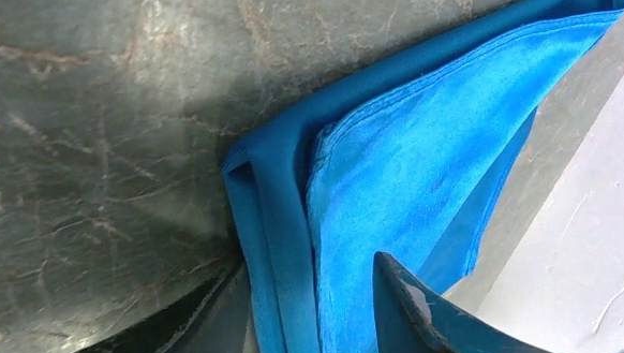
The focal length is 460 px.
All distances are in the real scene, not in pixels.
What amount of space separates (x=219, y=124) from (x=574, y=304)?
657 mm

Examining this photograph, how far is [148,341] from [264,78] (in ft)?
0.22

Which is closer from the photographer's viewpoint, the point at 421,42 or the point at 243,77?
the point at 243,77

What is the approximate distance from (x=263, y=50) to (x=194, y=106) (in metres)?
0.02

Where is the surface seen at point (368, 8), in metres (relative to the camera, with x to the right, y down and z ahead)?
(0.016, -0.048, 0.135)

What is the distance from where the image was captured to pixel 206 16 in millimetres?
97

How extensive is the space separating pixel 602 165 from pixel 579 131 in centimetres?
11.0

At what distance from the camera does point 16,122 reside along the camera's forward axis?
79mm

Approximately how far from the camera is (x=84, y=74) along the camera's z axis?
0.274 feet

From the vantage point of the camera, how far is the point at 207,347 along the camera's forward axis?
89mm

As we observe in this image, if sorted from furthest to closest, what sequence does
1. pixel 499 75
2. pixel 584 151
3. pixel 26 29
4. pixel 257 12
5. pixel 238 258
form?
pixel 584 151, pixel 499 75, pixel 238 258, pixel 257 12, pixel 26 29

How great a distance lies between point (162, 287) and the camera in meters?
0.13

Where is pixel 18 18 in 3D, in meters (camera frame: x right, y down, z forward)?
(-0.045, -0.024, 0.072)

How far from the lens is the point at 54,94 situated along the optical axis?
0.08 meters

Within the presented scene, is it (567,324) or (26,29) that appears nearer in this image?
(26,29)

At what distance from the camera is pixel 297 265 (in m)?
0.14

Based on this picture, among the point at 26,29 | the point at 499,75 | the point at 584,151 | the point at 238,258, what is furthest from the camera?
the point at 584,151

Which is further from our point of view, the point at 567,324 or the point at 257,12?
the point at 567,324

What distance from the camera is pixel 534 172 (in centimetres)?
44.5

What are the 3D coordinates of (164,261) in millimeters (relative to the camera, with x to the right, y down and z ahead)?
(-39, 23, 122)

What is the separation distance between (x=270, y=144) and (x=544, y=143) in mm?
363

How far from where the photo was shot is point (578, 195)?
611 mm

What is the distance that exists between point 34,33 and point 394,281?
0.291 feet
